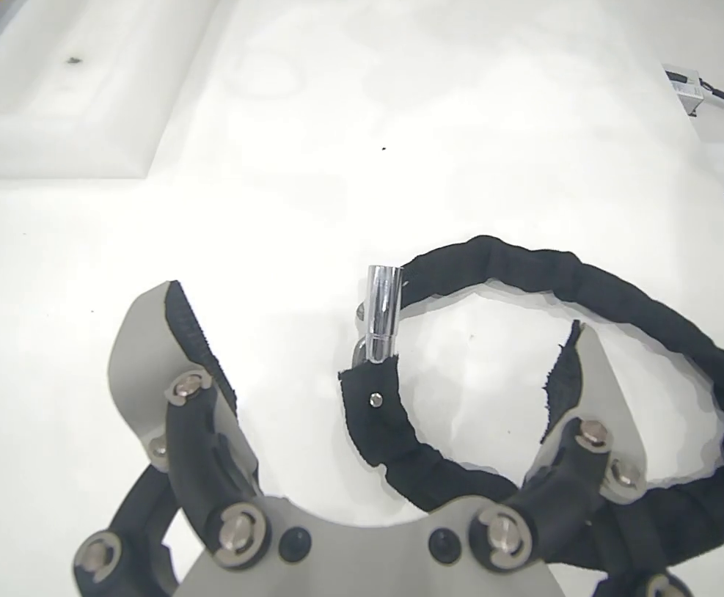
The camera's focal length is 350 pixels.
Question: I'm trying to figure out if the white table seen at (439, 88) or the shiny chrome lock cylinder seen at (384, 313) is closer to the camera. Which?
Answer: The shiny chrome lock cylinder is the nearer one.

Question: Work out how far the white table seen at (439, 88) is from point (333, 67).
Answer: 0.094 metres or so.

Question: Estimate how far point (161, 5) lies from point (711, 477) in the physical scene.
Answer: 0.501 metres

Question: Please tell me whether point (317, 201) or point (717, 519) is farther from the camera.
Answer: point (317, 201)

Question: Which is the more distant of point (375, 430) and point (333, 67)?
Answer: Point (333, 67), I'd say.

Question: Estimate the distance between the camera and point (711, 477).
Answer: Around 0.165 metres.

Question: If I drew a straight line from the shiny chrome lock cylinder seen at (384, 313) to point (717, 519), how long would it be?
Answer: Best guess: 0.183 metres.

